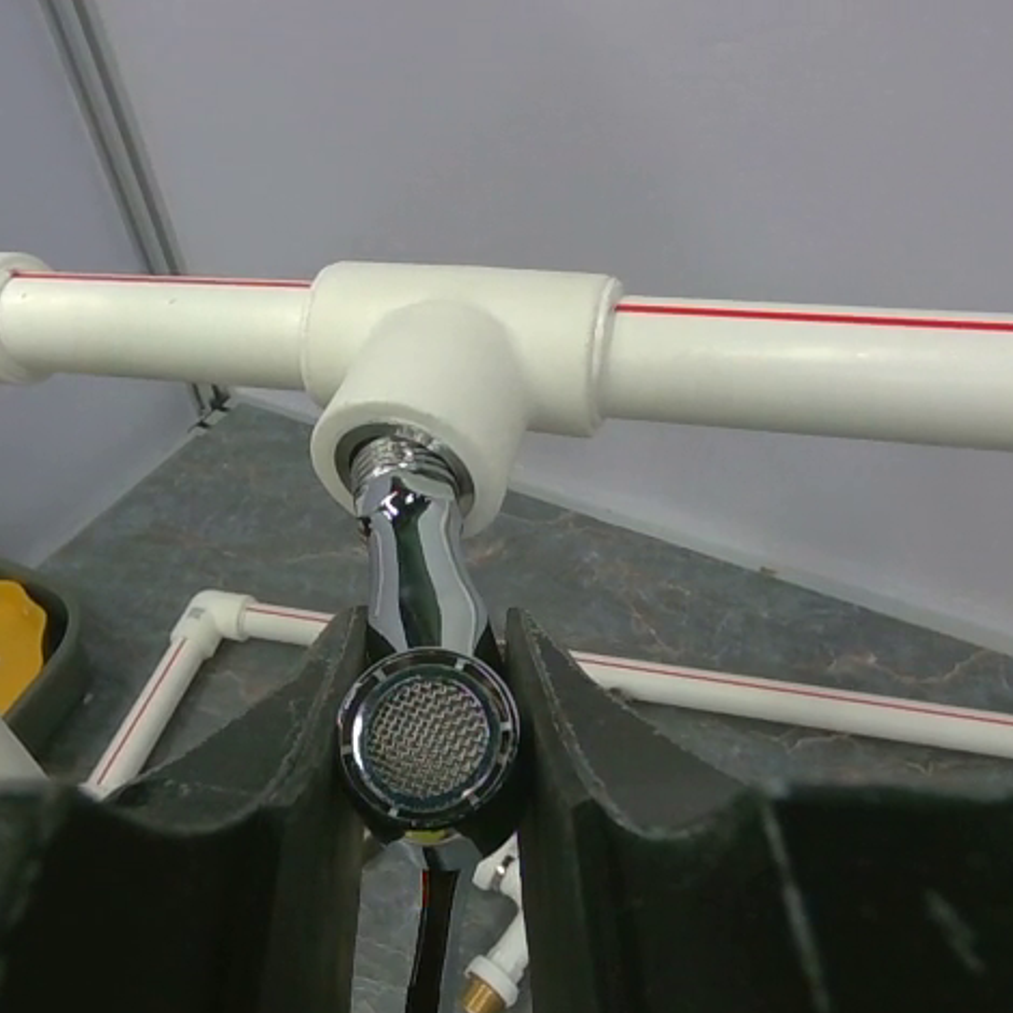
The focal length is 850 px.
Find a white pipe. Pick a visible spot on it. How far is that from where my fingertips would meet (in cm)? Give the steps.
Where the fingertips would meet: at (442, 630), depth: about 14.9 cm
White pipe: at (904, 376), depth: about 14.9 cm
Ahead = object depth - fingertip depth = 14.9 - 14.9 = 0.0 cm
Right of the fingertips: about 8.2 cm
Down from the fingertips: about -4.5 cm
Straight-line distance = sqrt(ahead^2 + right^2 + down^2) = sqrt(0.0^2 + 8.2^2 + (-4.5)^2) = 9.4 cm
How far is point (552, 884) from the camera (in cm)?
7.9
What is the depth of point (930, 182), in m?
0.43
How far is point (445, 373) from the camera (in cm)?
15.6
